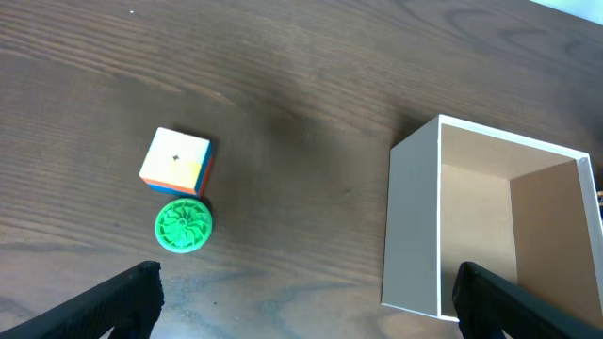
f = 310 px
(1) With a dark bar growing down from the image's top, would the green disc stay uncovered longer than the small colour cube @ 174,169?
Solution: yes
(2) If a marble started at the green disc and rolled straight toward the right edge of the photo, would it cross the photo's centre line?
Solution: yes
